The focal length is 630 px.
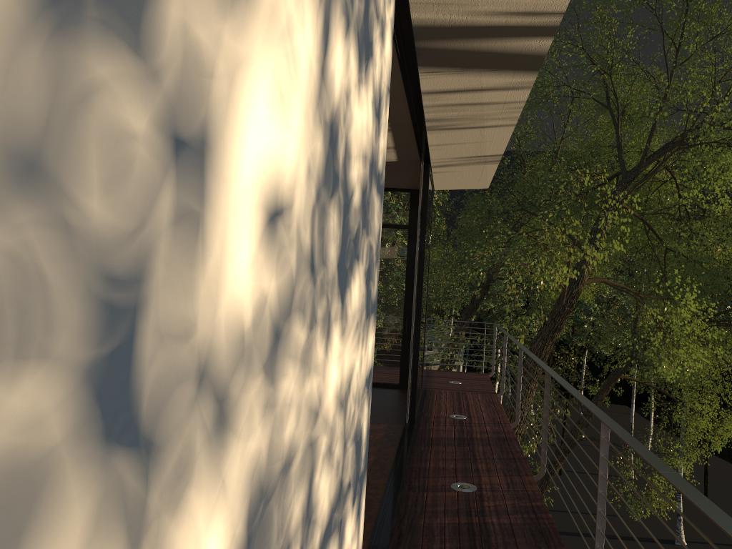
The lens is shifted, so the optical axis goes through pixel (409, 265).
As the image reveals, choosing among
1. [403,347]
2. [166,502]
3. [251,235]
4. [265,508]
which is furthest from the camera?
[403,347]

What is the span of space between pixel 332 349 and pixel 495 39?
2925 millimetres

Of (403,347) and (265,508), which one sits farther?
(403,347)

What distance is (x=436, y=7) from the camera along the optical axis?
8.83ft

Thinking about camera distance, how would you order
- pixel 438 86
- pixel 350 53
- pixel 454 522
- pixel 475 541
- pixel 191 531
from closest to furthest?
pixel 191 531 < pixel 350 53 < pixel 475 541 < pixel 454 522 < pixel 438 86

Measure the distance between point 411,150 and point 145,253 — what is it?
5418 mm

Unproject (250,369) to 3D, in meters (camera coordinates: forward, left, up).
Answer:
(0.30, 0.08, -0.05)

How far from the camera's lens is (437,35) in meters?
3.00

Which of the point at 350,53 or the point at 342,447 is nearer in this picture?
the point at 350,53

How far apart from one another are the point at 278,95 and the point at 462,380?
8617 mm

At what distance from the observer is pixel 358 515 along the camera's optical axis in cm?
76

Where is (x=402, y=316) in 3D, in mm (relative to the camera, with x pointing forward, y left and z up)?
(7841, 101, -636)

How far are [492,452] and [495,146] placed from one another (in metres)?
2.68

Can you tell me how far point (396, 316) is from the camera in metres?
7.84

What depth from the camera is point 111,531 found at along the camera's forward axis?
0.18 m

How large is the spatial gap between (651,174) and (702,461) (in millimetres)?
45719

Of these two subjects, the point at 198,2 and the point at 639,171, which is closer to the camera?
the point at 198,2

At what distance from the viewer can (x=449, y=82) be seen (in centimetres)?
374

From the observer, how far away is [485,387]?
8298 mm

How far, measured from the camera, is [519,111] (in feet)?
15.1

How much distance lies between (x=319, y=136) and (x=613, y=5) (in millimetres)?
15530

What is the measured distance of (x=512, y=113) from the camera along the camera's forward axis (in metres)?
4.65

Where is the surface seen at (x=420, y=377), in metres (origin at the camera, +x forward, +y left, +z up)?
(7.08, -0.12, -1.26)
